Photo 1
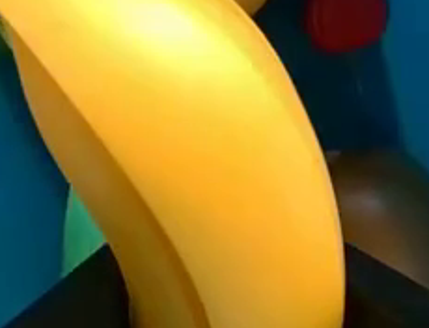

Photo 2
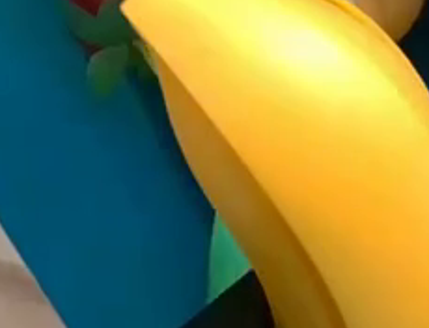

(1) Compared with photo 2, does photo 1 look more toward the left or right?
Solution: right
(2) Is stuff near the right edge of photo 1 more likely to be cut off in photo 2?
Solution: yes
